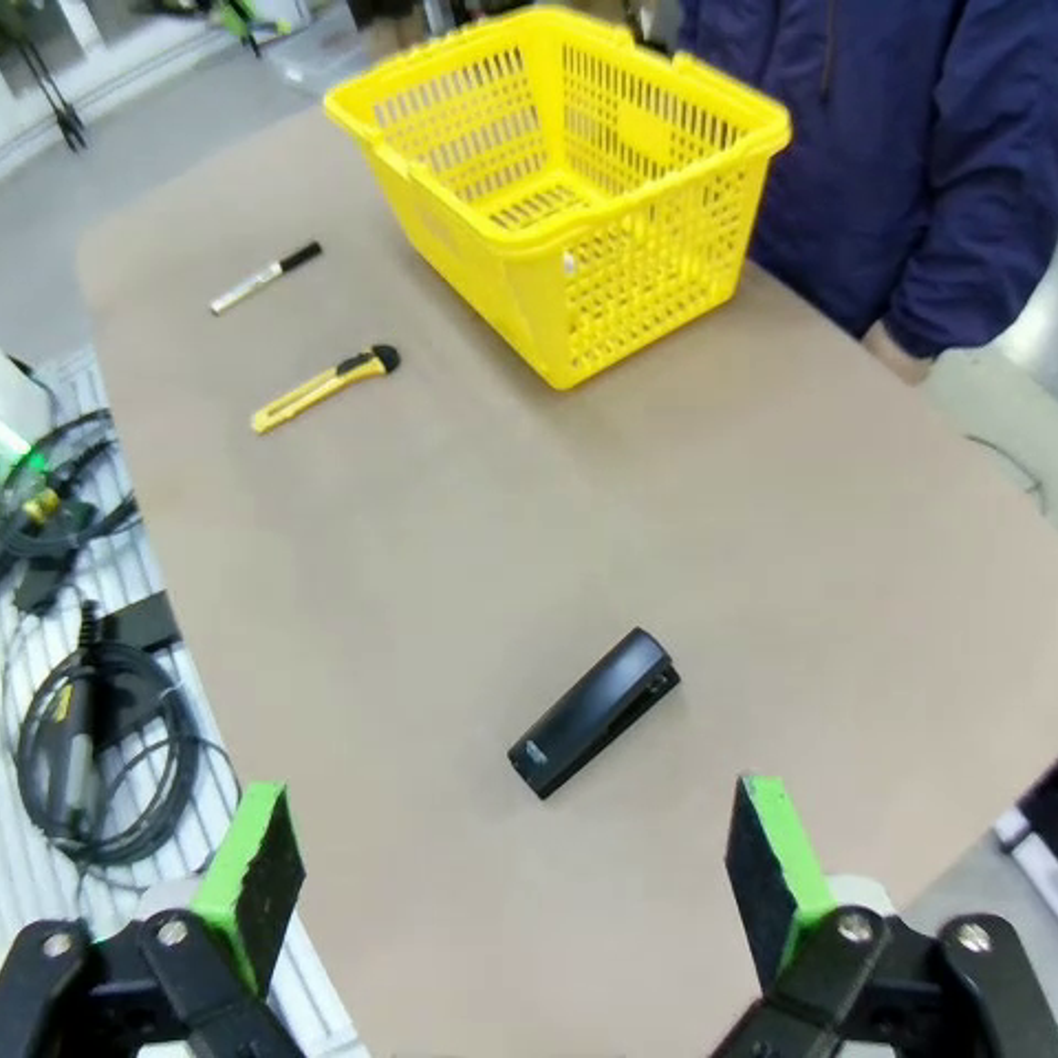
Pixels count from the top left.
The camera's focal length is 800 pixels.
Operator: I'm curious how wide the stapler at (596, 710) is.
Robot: I'd put it at 4.0 centimetres.
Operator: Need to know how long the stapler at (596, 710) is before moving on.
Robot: About 11.3 centimetres, I think.
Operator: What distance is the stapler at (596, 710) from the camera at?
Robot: It's roughly 45.9 centimetres from the lens.
